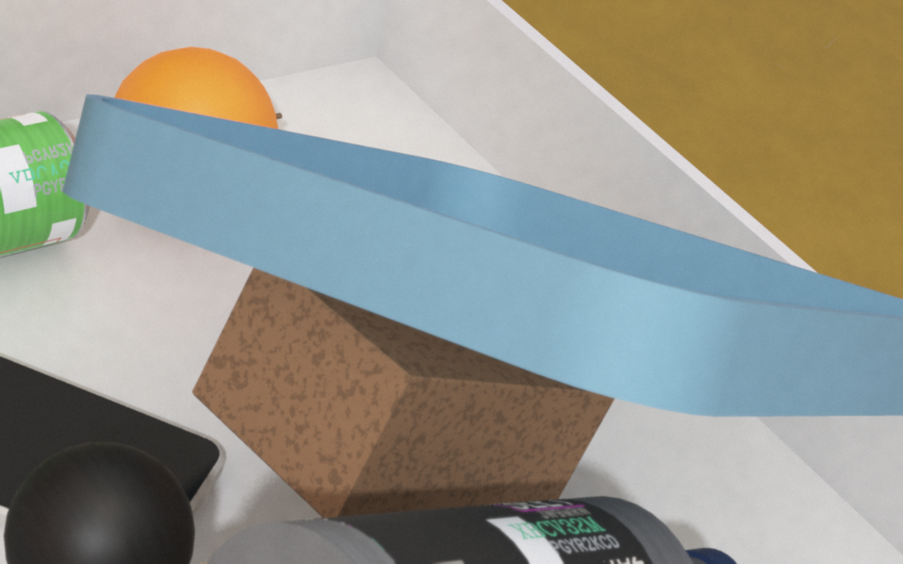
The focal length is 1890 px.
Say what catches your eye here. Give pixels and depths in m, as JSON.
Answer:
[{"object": "box", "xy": [387, 408], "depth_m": 0.549}]

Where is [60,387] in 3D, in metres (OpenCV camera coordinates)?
(-0.145, 0.039, 0.699)

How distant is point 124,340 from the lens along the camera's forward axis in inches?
29.08

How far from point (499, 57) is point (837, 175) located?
0.659ft

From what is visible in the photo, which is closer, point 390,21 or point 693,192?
point 693,192

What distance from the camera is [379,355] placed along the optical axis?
553mm

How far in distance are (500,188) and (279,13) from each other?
0.168 metres

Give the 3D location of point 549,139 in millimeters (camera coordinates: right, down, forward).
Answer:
(44, -64, 850)

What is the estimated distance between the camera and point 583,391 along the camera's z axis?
0.616 metres

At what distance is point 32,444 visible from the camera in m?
0.673

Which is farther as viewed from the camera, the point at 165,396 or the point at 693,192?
the point at 693,192

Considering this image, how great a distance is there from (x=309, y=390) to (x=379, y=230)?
0.074 meters

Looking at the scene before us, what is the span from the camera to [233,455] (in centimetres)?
70.3

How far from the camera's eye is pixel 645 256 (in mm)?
743

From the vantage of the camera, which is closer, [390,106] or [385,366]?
[385,366]

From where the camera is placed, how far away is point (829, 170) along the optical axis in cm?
95.7

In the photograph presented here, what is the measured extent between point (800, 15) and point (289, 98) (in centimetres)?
33.9

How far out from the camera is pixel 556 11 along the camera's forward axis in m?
1.023
